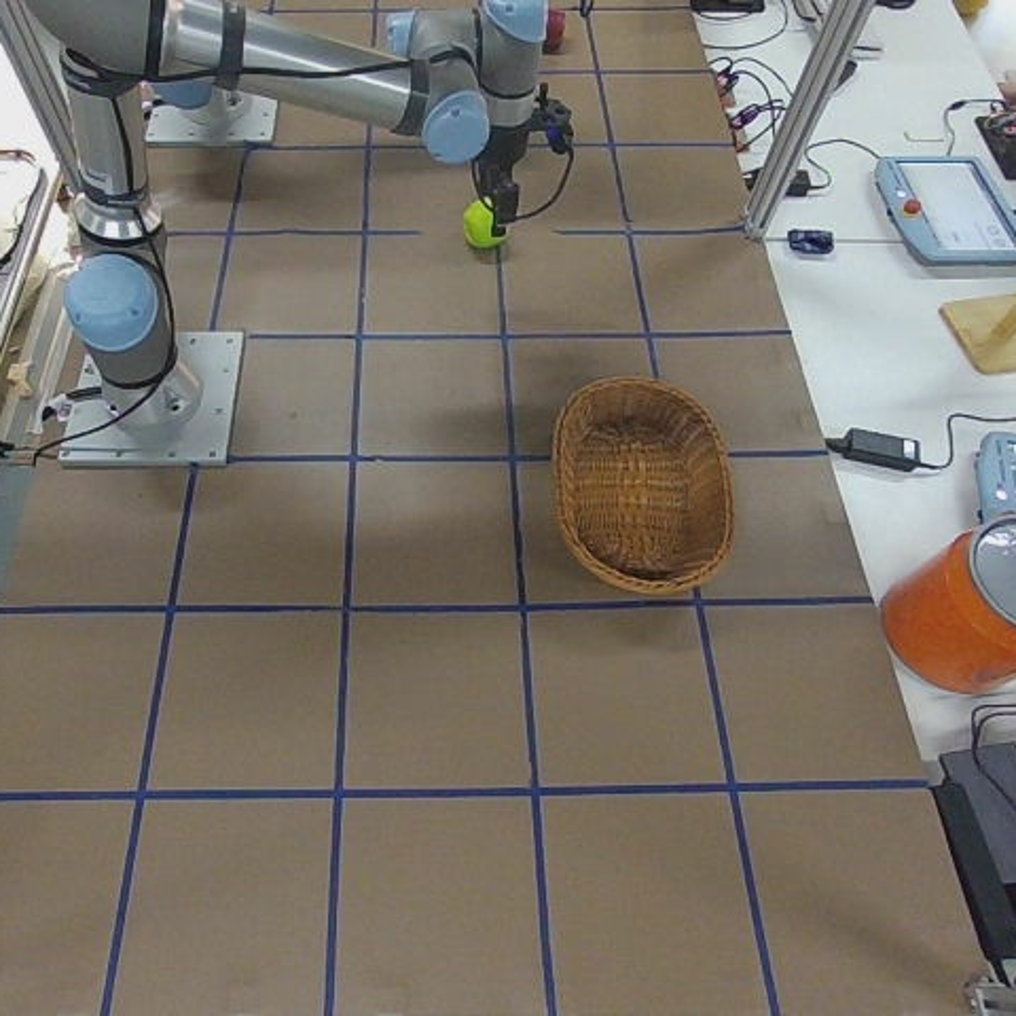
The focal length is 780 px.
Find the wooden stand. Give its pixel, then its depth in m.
(1006, 333), 1.363 m
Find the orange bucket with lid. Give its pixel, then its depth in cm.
(991, 604), 92.0 cm
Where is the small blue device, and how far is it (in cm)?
(807, 242), 149.1 cm
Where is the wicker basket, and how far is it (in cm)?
(644, 477), 114.1 cm
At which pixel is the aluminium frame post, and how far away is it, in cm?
(822, 68), 113.4 cm
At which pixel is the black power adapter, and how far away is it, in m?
(856, 445), 1.257 m
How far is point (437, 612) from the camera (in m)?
1.059
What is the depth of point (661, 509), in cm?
111.8
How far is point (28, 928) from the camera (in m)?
0.876
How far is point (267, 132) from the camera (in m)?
1.548
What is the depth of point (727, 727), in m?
0.980
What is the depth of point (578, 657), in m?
1.028
